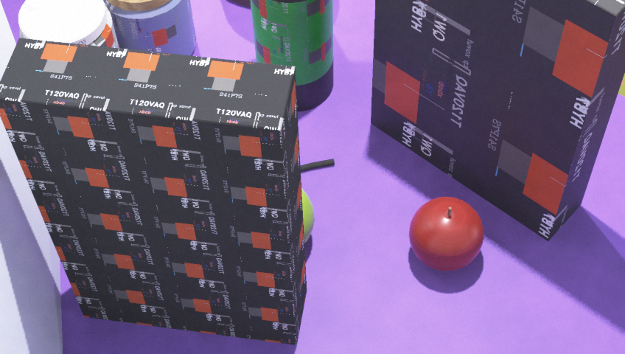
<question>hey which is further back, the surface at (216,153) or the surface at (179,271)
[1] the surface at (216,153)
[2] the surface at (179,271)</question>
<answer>2</answer>
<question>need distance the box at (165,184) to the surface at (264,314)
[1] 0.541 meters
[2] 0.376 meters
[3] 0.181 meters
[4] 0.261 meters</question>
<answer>3</answer>
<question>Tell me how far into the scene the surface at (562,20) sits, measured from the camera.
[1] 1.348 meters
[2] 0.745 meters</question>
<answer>2</answer>
